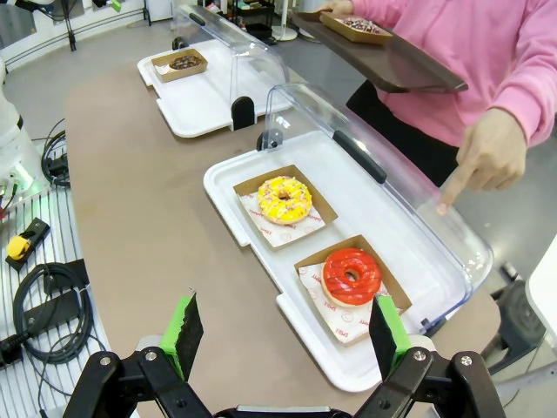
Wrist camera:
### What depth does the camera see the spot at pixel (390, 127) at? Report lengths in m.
0.812

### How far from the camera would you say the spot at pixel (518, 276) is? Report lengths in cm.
153.2

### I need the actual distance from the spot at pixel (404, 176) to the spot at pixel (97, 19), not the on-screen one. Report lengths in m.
4.197

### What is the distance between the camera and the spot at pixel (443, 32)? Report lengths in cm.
53.3

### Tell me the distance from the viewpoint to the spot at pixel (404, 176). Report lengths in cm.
37.1

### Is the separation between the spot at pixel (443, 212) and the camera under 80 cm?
yes

